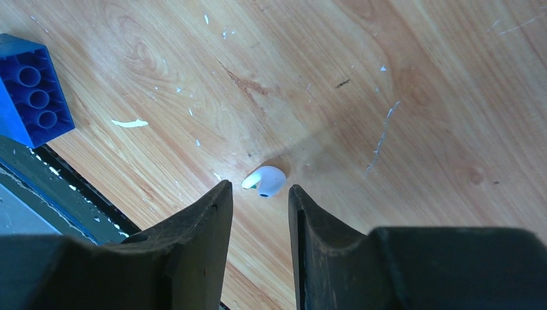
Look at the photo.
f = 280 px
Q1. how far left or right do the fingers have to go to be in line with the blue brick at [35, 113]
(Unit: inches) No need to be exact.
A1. Relative to the jaws, the side-to-side position of the blue brick at [35, 113] is 6 in left.

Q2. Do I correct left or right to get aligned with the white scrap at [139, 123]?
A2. From the hand's current position, the white scrap at [139, 123] is to the left.

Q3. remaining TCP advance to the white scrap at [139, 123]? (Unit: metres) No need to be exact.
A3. In the pointing direction, the distance still to close between the jaws and the white scrap at [139, 123] is 0.05 m.

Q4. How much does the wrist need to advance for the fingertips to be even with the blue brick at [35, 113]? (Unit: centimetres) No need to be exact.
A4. The forward distance from the fingertips along the tool axis to the blue brick at [35, 113] is 6 cm.

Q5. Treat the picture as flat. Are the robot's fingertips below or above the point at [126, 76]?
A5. In the picture, the robot's fingertips are below the point at [126, 76].

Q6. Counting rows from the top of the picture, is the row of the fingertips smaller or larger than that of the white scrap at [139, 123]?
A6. The row number is larger for the fingertips.

